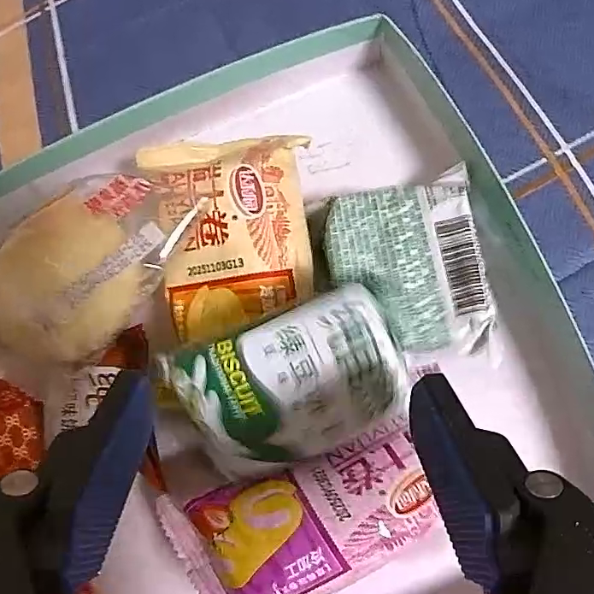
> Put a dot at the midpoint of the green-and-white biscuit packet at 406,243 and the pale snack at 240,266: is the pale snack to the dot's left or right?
Left.
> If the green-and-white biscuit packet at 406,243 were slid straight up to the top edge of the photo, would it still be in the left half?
No.
